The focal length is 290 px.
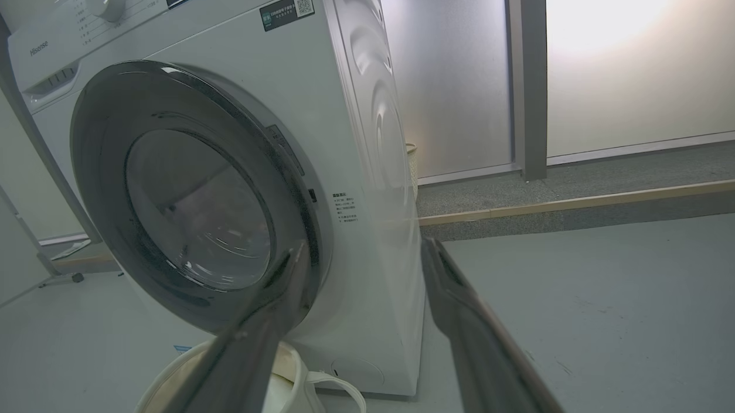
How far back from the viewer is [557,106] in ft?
3.869

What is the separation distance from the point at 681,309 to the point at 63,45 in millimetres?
1360

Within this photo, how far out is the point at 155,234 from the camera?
571 millimetres

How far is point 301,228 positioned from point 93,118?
38.5 centimetres

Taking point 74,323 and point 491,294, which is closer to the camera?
point 491,294

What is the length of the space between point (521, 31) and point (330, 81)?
0.999m

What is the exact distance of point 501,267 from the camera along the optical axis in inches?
37.44

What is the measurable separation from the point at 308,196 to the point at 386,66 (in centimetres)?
37.8

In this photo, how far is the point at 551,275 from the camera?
2.838 feet

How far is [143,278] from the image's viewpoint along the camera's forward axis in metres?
0.571

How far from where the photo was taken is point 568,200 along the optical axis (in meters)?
1.021

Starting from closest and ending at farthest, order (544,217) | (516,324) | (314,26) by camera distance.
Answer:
(314,26)
(516,324)
(544,217)

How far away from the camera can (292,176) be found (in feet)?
1.238

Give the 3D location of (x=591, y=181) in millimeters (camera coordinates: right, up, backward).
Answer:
(856, 94, -1093)

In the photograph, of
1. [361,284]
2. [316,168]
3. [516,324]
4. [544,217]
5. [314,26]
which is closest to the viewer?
[314,26]

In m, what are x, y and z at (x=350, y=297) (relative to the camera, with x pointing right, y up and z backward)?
(-0.031, -0.160, -0.502)

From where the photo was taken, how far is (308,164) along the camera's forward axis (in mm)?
426

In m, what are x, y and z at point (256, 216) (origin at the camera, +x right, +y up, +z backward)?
(-0.206, -0.019, -0.529)

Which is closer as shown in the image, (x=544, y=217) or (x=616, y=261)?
(x=616, y=261)

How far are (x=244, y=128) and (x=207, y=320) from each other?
16.11 inches

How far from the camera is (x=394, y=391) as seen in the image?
1.904 feet

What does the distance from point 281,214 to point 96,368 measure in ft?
3.499
